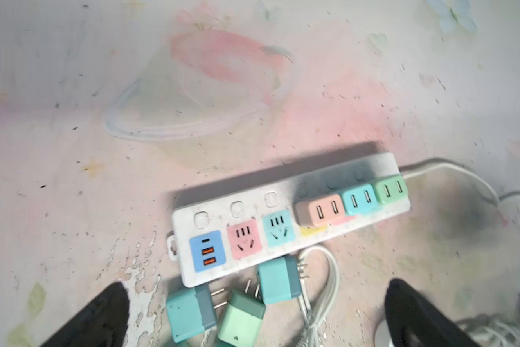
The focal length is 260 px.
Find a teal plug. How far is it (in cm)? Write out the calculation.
Pixel: (278, 280)
Opposite edges: (260, 283), (298, 275)
Apparent span = √((298 - 260)² + (283 - 275)²) = 39 px
Actual span ≈ 4.6 cm
Distance = focal length × actual span / apparent span = 260 × 4.6 / 39 = 30.7 cm
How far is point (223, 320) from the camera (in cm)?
28.4
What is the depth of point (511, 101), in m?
0.486
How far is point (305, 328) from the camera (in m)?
0.315
